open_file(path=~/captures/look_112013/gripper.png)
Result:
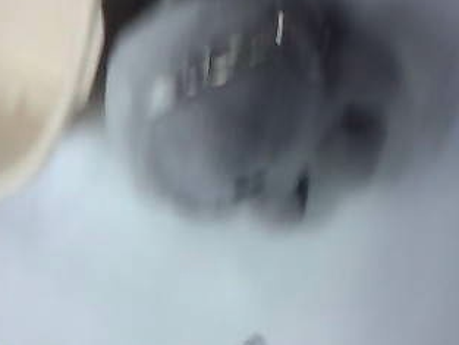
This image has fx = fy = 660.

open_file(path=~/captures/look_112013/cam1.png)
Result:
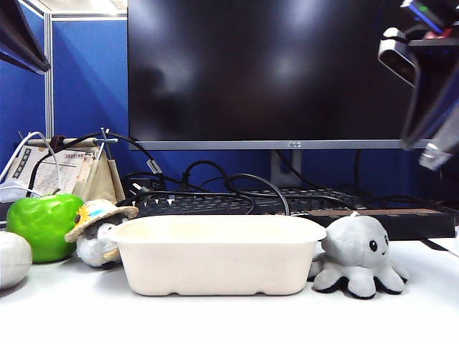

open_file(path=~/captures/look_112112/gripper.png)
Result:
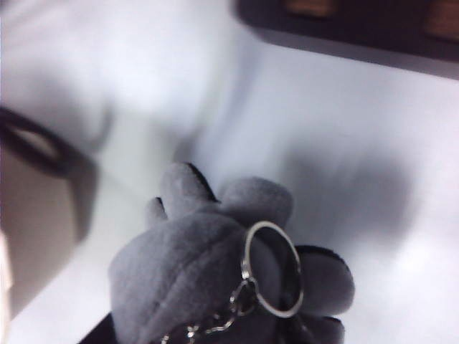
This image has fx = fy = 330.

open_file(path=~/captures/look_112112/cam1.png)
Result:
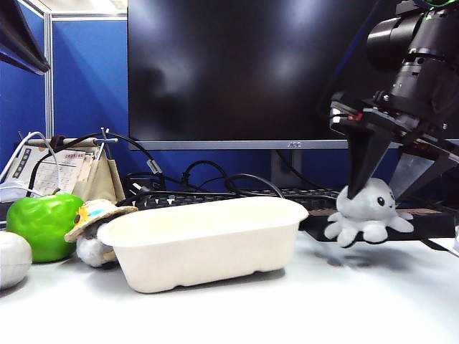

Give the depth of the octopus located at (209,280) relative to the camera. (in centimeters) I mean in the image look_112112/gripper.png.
7.4
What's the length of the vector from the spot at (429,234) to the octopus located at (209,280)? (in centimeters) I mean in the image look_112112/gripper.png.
10.5
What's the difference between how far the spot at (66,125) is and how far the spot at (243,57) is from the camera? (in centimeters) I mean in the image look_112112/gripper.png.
4.0
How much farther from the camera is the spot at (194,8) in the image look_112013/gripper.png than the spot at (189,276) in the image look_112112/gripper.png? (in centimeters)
9.3
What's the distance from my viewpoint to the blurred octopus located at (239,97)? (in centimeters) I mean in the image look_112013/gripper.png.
15.9
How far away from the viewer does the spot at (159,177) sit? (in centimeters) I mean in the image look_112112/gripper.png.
17.2
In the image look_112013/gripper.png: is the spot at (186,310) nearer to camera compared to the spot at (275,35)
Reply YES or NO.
NO
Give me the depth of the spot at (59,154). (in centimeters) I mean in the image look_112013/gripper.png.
25.0
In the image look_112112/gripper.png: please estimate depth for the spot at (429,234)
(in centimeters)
13.5
